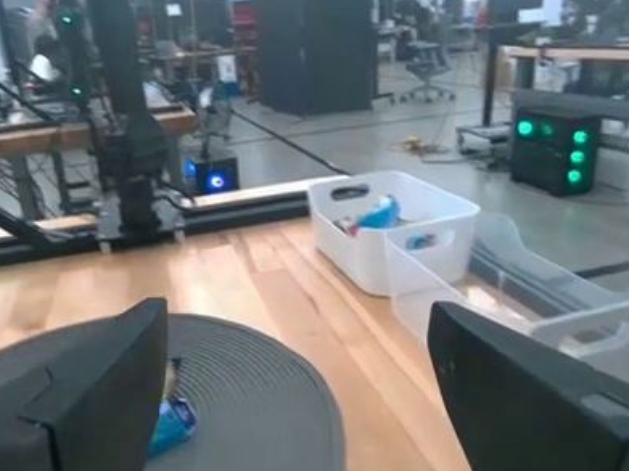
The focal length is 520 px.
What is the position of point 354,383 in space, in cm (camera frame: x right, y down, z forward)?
(3.1, 12.2, 43.5)

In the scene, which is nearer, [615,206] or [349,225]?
[349,225]

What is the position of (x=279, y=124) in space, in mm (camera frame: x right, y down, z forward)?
(-370, -1097, 5126)

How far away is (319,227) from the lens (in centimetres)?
67.0

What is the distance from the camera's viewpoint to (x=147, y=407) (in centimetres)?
8.8

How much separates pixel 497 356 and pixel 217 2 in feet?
17.255

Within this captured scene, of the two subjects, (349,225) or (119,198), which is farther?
(119,198)

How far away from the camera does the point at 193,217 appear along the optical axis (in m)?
0.782

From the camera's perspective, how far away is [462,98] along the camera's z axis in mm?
5251

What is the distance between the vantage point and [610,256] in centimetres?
257.8

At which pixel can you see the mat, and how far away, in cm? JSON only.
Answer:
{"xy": [250, 378], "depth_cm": 44.0}

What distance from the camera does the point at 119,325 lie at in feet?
0.283

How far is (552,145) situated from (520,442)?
12.056ft

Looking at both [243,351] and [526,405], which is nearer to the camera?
[526,405]

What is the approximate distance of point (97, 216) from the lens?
2.638ft

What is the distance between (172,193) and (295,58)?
4613 mm

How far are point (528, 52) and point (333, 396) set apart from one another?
3602mm

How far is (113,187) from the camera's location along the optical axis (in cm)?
72.5
